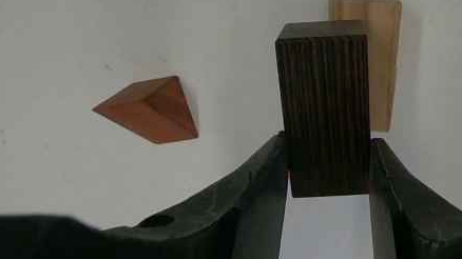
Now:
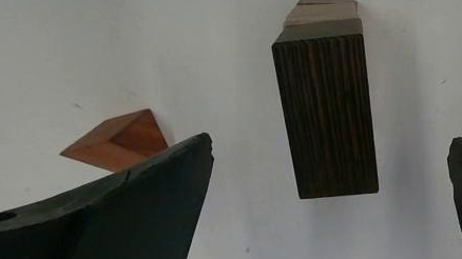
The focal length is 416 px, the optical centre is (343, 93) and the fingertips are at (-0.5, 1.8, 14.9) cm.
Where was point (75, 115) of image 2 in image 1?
[104, 76]
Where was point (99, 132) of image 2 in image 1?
[131, 92]
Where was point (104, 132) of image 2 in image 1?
[137, 92]
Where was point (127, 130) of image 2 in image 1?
[158, 93]
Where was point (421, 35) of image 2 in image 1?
[447, 27]
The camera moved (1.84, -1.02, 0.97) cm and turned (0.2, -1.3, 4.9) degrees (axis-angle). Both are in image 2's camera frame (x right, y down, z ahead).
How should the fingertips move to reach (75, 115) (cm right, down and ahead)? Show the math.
Match in image 1: (104, 76)
Lens distortion: small
With the camera's turn undone = (104, 76) rotated by (-0.2, 1.3, -4.9) degrees = (116, 97)
Shift in x = 116 - 75 = 41 px
Pixels from centre = 116 - 343 = -227 px
Depth = (focal length · move right - pixels from centre · move ahead) / shift = (416 · 1.84 - (-227) · 0.97) / 41 = (765.44 - (-220.19)) / 41 = 985.63 / 41 = 24.0 cm
Right of the camera ≈ -15.7 cm
Down from the camera ≈ 1.3 cm
From the fingertips = (right, down, depth) - fingertips = (-15.7, 1.3, 24.0) - (-0.5, 1.8, 14.9) = (-15.2, -0.5, 9.1) cm
Would closing now pinch that exact spot? no
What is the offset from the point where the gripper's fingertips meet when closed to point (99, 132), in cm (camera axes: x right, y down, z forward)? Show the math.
Match in image 1: (131, 92)
Lens distortion: small
With the camera's turn undone = (131, 92) rotated by (-0.2, 1.3, -4.9) degrees = (143, 111)
Shift in x = 143 - 99 = 44 px
Pixels from centre = 143 - 343 = -200 px
Depth = (focal length · move right - pixels from centre · move ahead) / shift = (416 · 1.84 - (-200) · 0.97) / 44 = (765.44 - (-194)) / 44 = 959.44 / 44 = 21.8 cm
Right of the camera = (x - centre x) · depth / focal length = (99 - 343) · 21.8 / 416 = -12.8 cm
Down from the camera = (y - centre y) · depth / focal length = (132 - 93) · 21.8 / 416 = 2.0 cm
From the fingertips = (right, down, depth) - fingertips = (-12.8, 2.0, 21.8) - (-0.5, 1.8, 14.9) = (-12.3, 0.2, 6.9) cm
Would closing now pinch that exact spot? no
